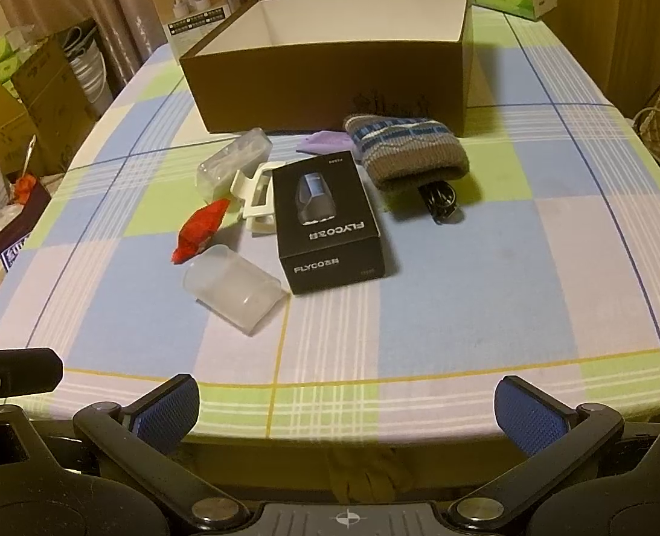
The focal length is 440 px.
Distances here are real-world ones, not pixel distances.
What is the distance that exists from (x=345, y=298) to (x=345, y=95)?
9.72 inches

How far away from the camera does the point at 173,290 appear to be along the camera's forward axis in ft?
1.341

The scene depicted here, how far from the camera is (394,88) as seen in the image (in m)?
0.455

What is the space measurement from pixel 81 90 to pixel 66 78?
0.407 ft

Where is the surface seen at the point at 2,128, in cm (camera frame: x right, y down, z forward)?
(-100.8, -42.5, 107.1)

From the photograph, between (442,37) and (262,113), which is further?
(442,37)

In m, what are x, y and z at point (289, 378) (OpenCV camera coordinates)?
(-0.030, 0.081, 0.325)

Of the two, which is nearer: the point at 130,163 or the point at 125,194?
the point at 125,194

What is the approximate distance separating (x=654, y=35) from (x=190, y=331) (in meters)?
1.154

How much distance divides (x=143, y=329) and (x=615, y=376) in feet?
1.275

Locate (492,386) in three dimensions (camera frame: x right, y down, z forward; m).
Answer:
(0.111, 0.081, 0.289)

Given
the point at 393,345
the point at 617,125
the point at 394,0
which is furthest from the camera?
the point at 394,0

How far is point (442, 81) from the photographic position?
1.407ft

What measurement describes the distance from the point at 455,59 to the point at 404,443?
0.354 m

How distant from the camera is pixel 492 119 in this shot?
1.598 ft

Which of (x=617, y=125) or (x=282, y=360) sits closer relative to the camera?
(x=282, y=360)

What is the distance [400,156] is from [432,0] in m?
0.358

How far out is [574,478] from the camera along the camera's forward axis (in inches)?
2.52

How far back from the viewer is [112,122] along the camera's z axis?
27.21 inches

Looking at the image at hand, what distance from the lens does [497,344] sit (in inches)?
12.12

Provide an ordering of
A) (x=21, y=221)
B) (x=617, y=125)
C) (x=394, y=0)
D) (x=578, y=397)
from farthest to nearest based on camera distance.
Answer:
1. (x=21, y=221)
2. (x=394, y=0)
3. (x=617, y=125)
4. (x=578, y=397)

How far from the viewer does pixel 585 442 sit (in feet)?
0.230

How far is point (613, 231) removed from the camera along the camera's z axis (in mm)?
349
